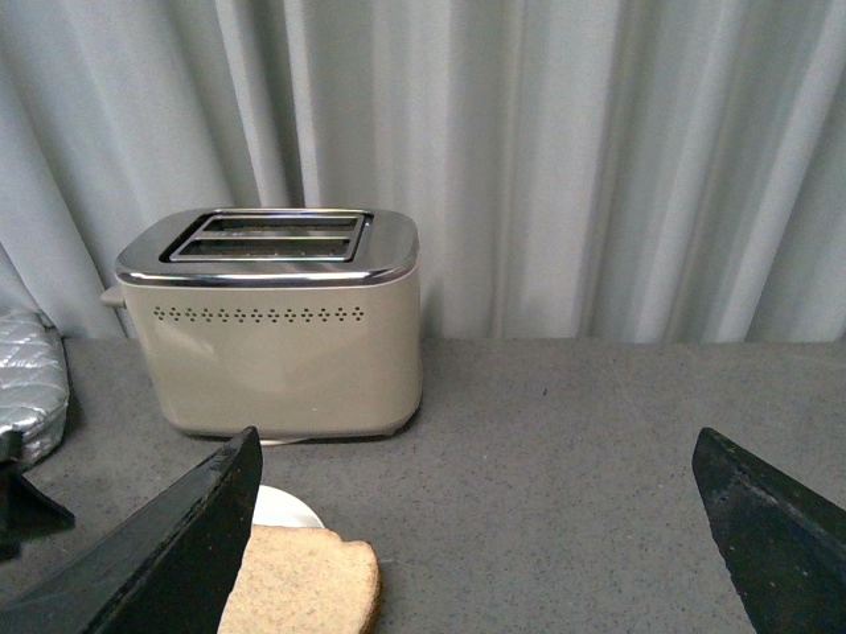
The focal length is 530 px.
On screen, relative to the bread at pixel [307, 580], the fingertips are higher.
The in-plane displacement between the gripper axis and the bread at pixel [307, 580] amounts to 86 mm left and 254 mm down.
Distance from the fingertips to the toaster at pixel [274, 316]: 345 mm.
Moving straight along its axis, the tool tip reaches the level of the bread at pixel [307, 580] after 140 mm.
